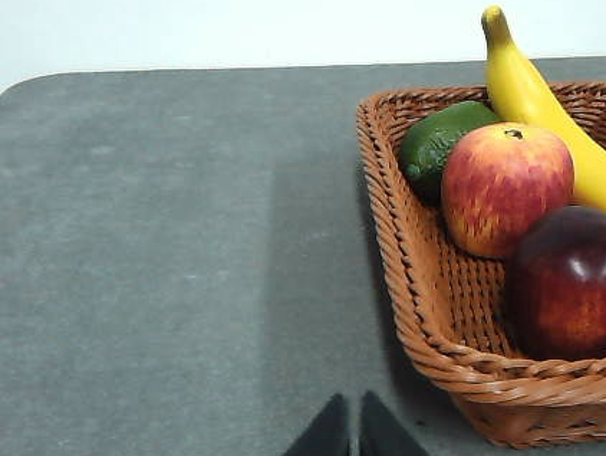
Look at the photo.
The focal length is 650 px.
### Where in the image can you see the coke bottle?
coke bottle not found

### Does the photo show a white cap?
no

### I want to know how far pixel x=490, y=321 is from the camera. Measure in centimeters. A rough figure will do.
approximately 31 cm

### Locate a green fruit with one point.
x=438, y=141

### At which pixel can you see a brown wicker basket, and how far away, in centimeters?
x=560, y=386, 20 cm

### Do you have the dark maroon plum in sight?
yes

### Tell me if pixel x=516, y=251 is beyond 50 cm from the camera.
no

